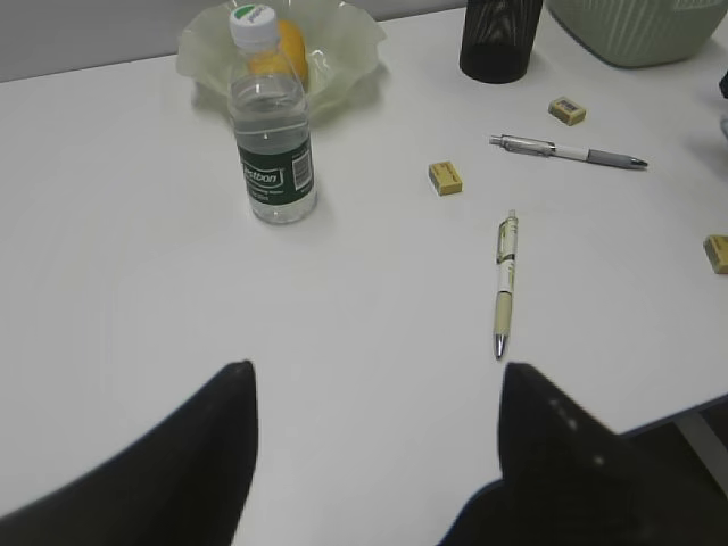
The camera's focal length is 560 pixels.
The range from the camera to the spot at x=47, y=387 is 38 centimeters.
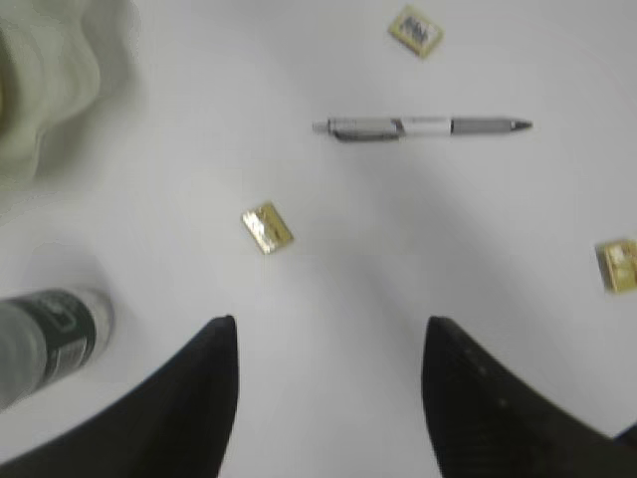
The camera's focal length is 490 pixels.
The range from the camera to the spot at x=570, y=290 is 33 centimeters.
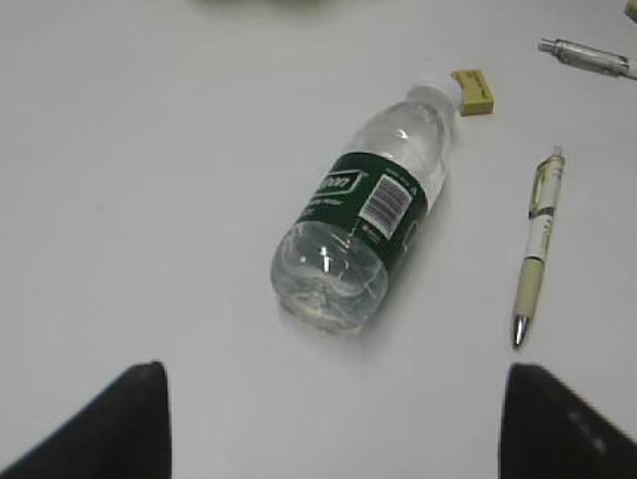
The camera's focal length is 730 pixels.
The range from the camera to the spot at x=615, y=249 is 42 centimeters.
